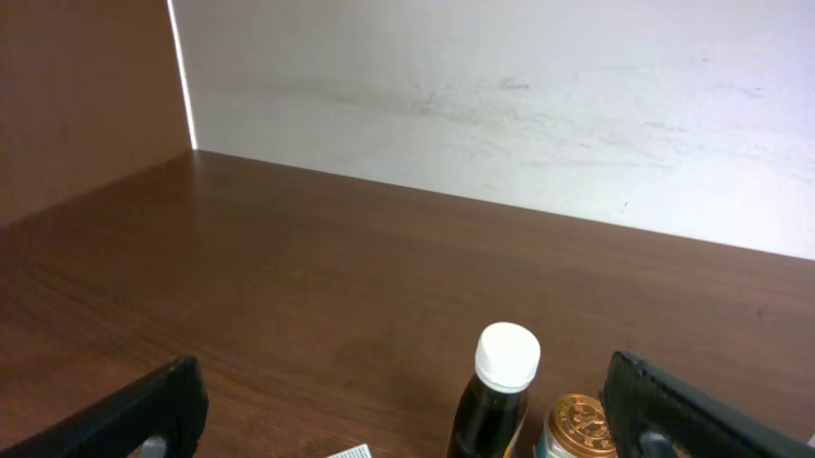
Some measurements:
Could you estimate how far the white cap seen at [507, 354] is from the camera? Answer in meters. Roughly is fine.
About 0.20 m from the camera.
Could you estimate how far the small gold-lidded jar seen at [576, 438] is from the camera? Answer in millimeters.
Close to 227 mm.
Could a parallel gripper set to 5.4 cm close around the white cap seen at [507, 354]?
yes
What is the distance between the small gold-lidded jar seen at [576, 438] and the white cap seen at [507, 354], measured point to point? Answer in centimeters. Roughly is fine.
Approximately 8 cm.
